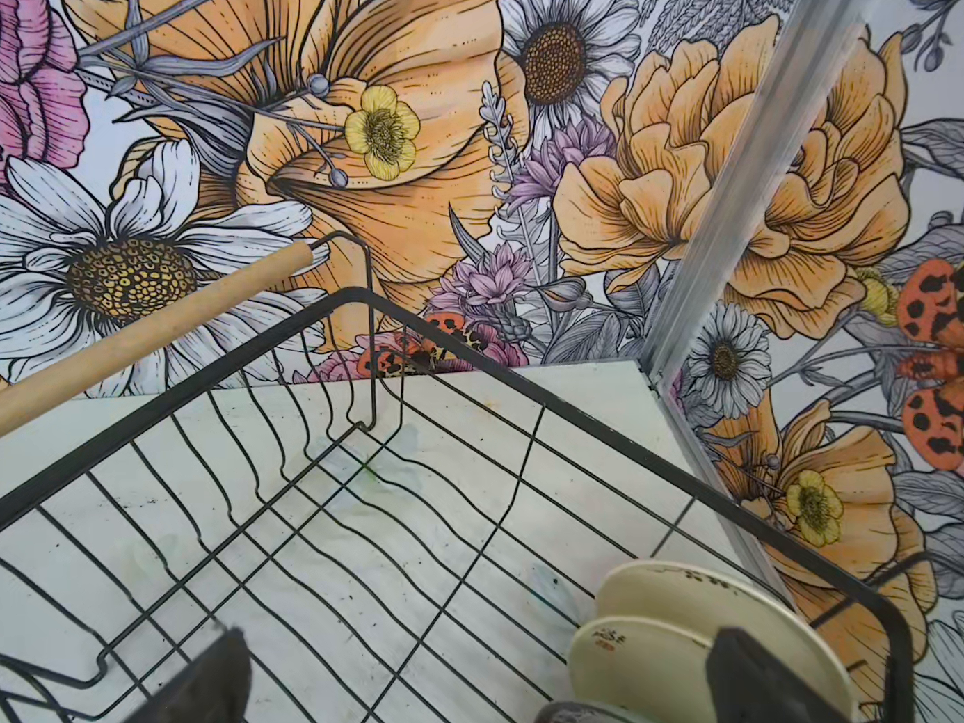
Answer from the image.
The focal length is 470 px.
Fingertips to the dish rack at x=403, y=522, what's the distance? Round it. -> 14 inches
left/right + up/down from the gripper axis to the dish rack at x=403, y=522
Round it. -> 3 inches left, then 8 inches down
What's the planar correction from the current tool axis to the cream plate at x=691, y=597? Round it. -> 5 inches right, then 5 inches down
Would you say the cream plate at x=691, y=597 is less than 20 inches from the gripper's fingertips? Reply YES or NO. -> YES
